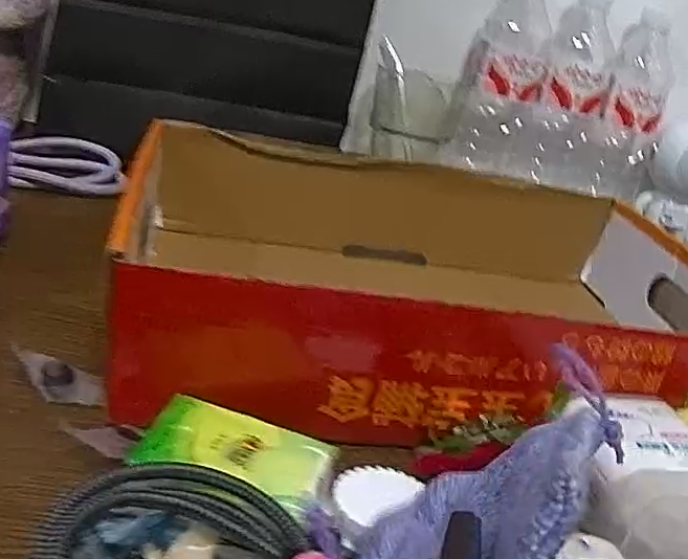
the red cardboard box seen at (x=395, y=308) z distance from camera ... 0.288 m.
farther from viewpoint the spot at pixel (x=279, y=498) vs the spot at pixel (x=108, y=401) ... The spot at pixel (x=108, y=401).
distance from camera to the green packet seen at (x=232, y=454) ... 0.265 m.
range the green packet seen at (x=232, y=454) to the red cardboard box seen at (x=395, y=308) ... 0.080 m.
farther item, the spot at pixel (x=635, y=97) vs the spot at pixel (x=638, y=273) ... The spot at pixel (x=635, y=97).
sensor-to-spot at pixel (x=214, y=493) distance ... 0.242 m.
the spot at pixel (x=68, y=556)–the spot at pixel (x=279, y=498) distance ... 0.075 m.
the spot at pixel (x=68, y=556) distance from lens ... 0.201 m.
